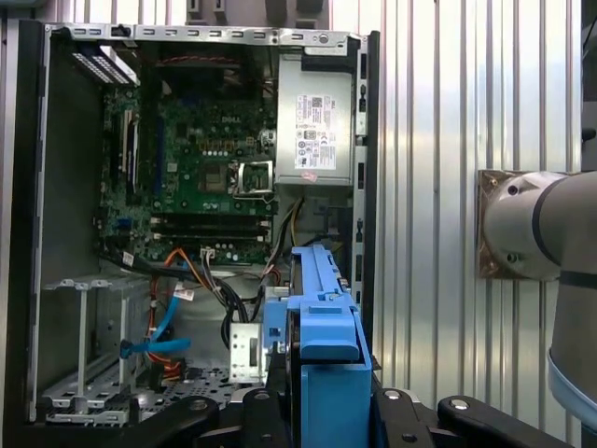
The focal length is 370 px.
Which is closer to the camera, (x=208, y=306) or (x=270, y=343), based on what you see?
(x=270, y=343)

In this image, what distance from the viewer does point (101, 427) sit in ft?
1.176

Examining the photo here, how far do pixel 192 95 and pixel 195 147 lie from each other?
0.253 ft

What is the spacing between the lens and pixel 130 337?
40.4 centimetres

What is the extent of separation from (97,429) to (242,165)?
344mm

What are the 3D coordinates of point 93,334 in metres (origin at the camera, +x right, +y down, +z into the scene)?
(-0.283, 0.148, 0.513)

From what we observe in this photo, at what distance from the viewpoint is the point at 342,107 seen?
381 millimetres

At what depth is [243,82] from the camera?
43.1cm

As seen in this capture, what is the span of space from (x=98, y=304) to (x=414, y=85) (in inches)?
21.99

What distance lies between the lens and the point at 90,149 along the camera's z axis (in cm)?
48.0

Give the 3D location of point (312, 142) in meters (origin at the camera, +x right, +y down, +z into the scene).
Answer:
(0.016, -0.088, 0.380)

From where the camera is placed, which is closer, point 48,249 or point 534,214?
point 48,249

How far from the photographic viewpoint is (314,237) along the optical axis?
523mm

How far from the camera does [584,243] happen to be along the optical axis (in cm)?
37.2

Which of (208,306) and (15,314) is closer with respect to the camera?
(15,314)

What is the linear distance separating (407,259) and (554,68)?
0.363 metres

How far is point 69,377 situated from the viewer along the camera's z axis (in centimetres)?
42.0
